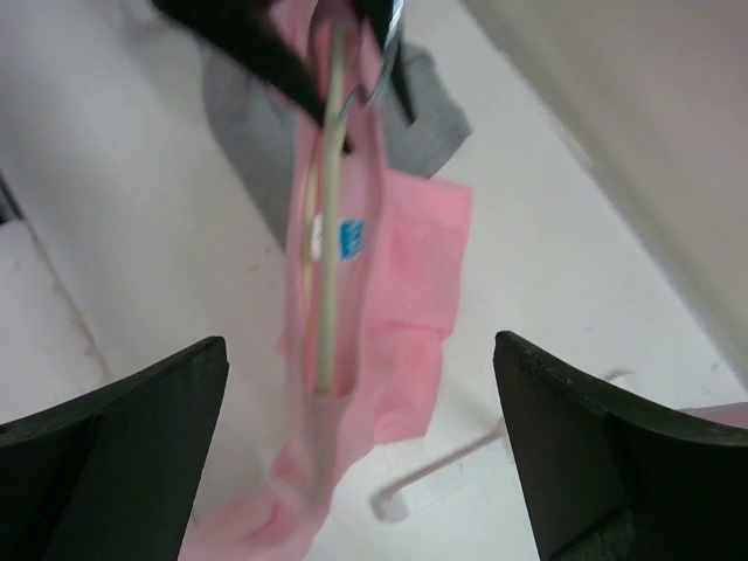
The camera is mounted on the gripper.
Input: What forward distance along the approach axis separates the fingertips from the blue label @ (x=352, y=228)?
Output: 3.4 in ahead.
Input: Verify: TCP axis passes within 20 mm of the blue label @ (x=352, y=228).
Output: no
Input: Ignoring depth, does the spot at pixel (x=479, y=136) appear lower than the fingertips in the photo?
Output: No.
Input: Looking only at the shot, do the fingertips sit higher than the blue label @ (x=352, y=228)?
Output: No.
